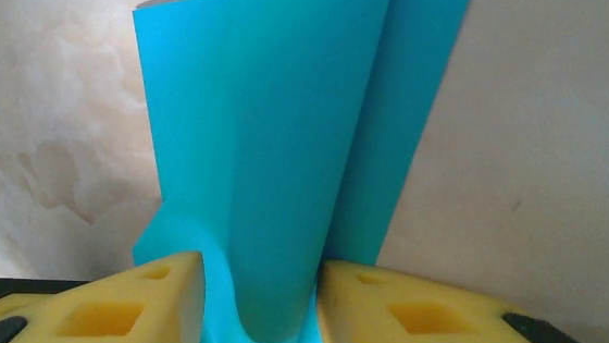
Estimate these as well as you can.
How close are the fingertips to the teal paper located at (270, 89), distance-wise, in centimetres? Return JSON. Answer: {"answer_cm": 4.3}
